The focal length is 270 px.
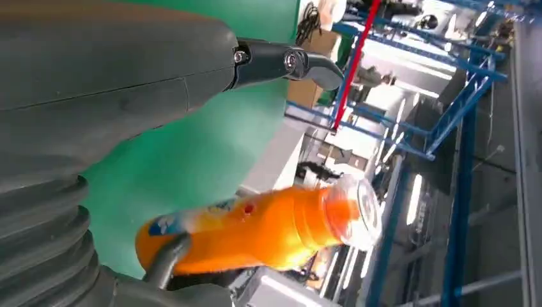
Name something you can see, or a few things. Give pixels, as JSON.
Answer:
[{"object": "bottle", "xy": [268, 226]}]

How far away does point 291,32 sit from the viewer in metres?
0.828

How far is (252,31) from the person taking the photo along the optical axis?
0.595 meters
